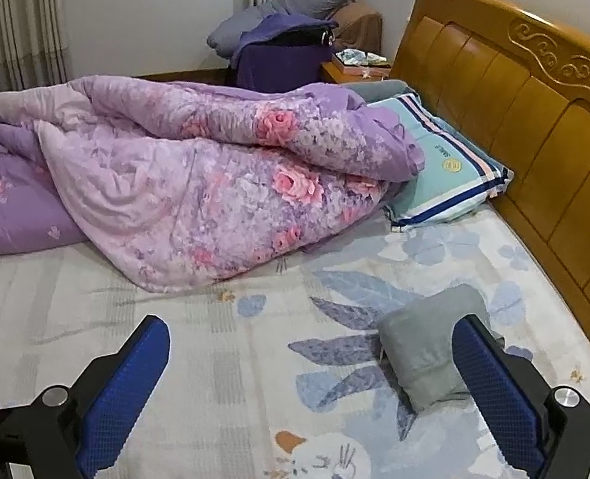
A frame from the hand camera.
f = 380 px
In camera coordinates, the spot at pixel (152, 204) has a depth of 87.8 centimetres.
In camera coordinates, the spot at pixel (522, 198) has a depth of 96.0 centimetres.
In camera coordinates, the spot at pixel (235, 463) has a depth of 55.9 centimetres.
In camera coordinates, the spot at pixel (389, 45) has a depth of 199.1 centimetres.
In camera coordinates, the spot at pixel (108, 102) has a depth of 121.7 centimetres.
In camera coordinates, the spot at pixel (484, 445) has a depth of 57.8 centimetres.
